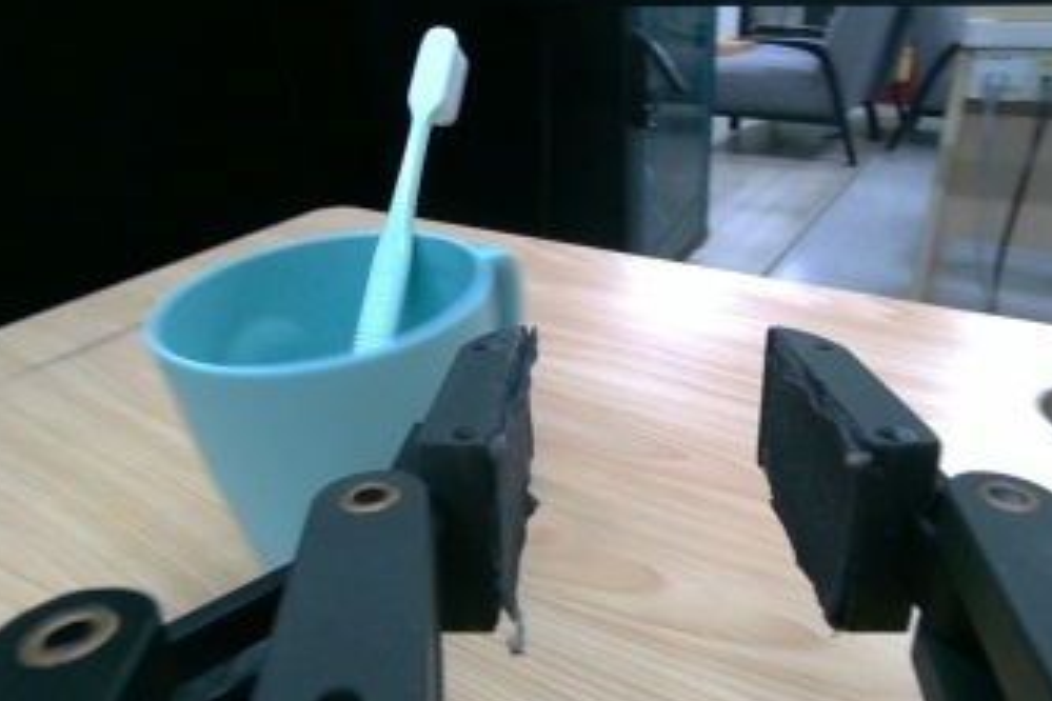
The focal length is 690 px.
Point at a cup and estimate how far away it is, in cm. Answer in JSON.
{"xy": [301, 408], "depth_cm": 15.1}
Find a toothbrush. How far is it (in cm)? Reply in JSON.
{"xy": [443, 64], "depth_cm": 21.9}
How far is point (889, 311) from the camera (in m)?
0.374
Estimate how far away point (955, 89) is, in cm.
122.2
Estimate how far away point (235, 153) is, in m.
1.203
